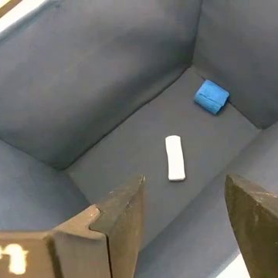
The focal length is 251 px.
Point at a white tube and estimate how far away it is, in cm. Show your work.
Location: (175, 157)
Opposite edges: (173, 135), (177, 180)
Size in pixels = √((177 − 173)² + (180 − 135)²) = 45 px
True size ≈ 8.3 cm
Depth = focal length × true size ÷ size in pixels = 251 × 8.3 ÷ 45 = 46.3 cm
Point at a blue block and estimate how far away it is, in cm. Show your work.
Location: (211, 96)
Opposite edges: (199, 89), (224, 106)
Size in pixels = √((224 − 199)² + (106 − 89)²) = 30 px
True size ≈ 5.7 cm
Depth = focal length × true size ÷ size in pixels = 251 × 5.7 ÷ 30 = 47.7 cm
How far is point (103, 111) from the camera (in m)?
0.42
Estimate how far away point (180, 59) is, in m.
0.48
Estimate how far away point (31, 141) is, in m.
0.34
